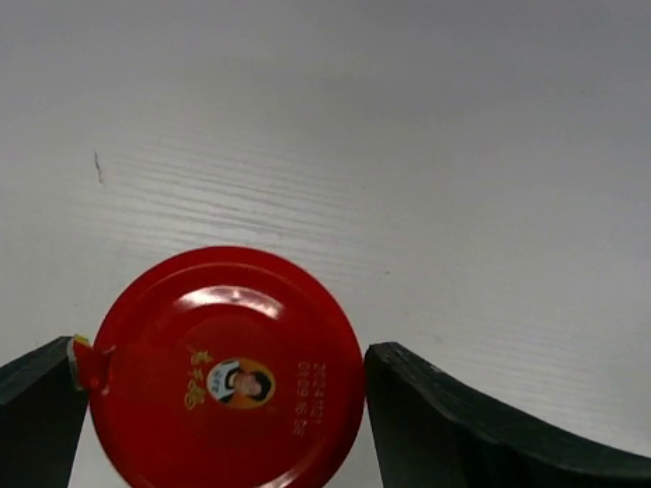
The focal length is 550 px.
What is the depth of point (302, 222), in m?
0.264
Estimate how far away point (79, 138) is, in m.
0.274
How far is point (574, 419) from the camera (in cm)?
24.9
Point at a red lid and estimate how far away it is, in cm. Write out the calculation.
Location: (220, 372)
Endpoints: (128, 287), (324, 483)
Apparent span = √((324 - 128)² + (483 - 287)²) = 277 px
Real span ≈ 6.6 cm
Depth = focal length · real span / apparent span = 550 · 6.6 / 277 = 13.1 cm
